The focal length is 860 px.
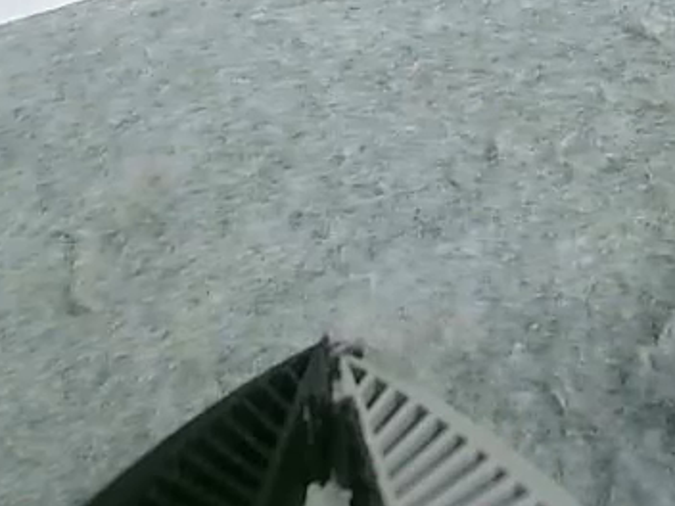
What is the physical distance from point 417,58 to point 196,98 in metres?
0.091

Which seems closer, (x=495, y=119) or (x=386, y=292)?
(x=386, y=292)

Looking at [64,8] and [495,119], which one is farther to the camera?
[64,8]

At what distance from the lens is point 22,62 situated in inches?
16.31

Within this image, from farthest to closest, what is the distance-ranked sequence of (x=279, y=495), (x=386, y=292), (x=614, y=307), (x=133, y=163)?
(x=133, y=163) > (x=386, y=292) > (x=614, y=307) > (x=279, y=495)

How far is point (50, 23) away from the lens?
0.433m

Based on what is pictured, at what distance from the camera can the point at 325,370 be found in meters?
0.131

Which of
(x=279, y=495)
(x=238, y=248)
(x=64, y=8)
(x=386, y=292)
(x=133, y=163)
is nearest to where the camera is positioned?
(x=279, y=495)

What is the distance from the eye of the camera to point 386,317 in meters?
0.248

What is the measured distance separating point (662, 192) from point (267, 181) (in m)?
0.133

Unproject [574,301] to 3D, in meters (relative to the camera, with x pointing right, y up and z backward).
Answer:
(0.065, -0.013, -0.234)

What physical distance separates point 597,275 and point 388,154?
0.299 feet

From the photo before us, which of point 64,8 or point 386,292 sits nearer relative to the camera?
point 386,292

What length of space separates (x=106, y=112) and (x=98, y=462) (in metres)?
0.171

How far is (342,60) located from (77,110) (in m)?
0.116

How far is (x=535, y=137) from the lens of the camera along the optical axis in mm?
284

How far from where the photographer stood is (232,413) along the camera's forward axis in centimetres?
11.6

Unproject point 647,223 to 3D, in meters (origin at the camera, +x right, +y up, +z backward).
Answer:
(0.089, 0.009, -0.245)

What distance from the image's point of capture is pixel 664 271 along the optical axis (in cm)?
23.2

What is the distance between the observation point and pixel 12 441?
0.256 meters

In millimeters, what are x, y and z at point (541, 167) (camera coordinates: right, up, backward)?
(65, 27, -273)

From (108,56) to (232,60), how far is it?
0.066 metres

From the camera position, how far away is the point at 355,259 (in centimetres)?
26.7
